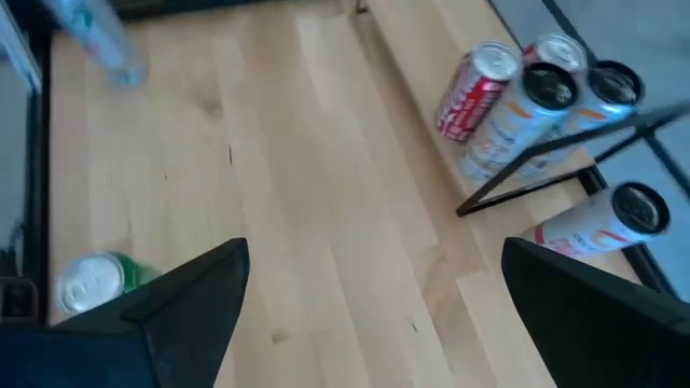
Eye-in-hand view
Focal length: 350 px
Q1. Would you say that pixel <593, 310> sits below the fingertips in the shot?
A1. Yes.

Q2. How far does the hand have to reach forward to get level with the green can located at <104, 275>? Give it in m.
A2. 0.161 m.

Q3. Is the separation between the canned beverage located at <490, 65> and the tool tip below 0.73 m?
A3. Yes.

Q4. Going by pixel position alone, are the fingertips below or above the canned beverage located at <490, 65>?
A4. Below.

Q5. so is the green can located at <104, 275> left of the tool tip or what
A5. Yes.

